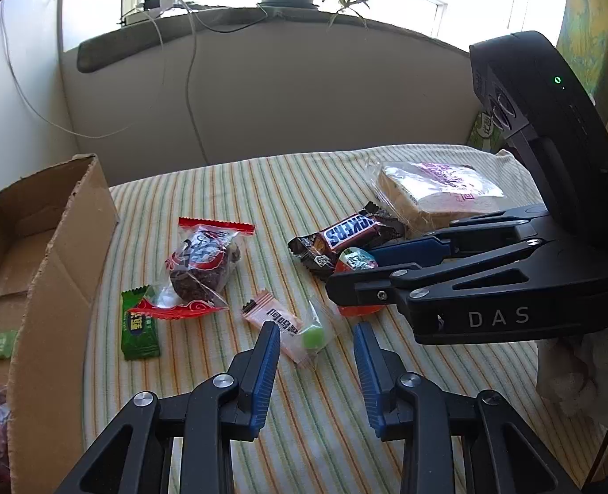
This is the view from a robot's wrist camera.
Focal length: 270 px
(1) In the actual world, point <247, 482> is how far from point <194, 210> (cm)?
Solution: 19.3 centimetres
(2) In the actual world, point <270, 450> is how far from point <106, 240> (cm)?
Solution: 18.3 centimetres
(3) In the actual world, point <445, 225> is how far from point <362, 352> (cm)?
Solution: 14.0 centimetres
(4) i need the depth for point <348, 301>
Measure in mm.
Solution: 135 millimetres
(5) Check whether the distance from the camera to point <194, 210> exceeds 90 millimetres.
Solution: Yes
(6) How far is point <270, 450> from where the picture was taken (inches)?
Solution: 3.9 inches
